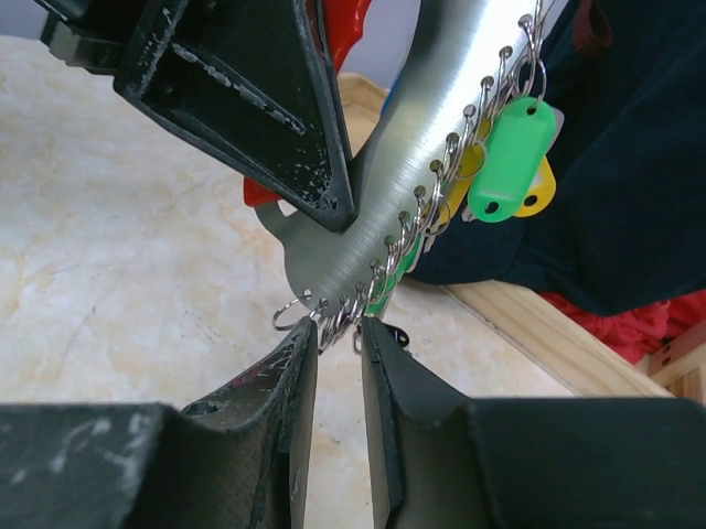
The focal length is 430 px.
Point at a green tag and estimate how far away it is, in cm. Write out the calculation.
Location: (523, 132)
Edge pixels: (482, 219), (539, 101)
Size in the image = sqrt((539 - 482)**2 + (219 - 101)**2) = 131 px
Real size ~ 4.8 cm
Depth = focal length * real size / size in the image = 430 * 4.8 / 131 = 15.8 cm
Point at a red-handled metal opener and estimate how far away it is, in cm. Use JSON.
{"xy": [349, 19], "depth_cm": 15.7}
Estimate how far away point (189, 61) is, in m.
0.134
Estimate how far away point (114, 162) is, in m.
0.396
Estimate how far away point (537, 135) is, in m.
0.147
